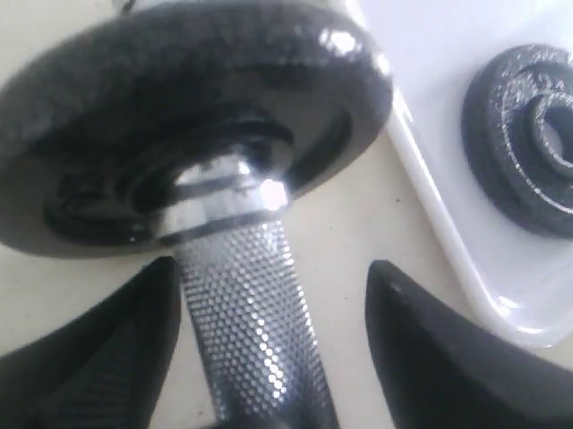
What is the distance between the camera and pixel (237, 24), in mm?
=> Depth: 62 millimetres.
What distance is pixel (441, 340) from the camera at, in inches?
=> Somewhere near 3.2 inches.
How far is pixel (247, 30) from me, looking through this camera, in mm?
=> It's about 62 millimetres away.
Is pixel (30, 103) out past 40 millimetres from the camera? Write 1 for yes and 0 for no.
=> 1
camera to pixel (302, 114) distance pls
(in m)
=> Roughly 0.084 metres.
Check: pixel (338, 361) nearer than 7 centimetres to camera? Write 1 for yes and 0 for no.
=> 0
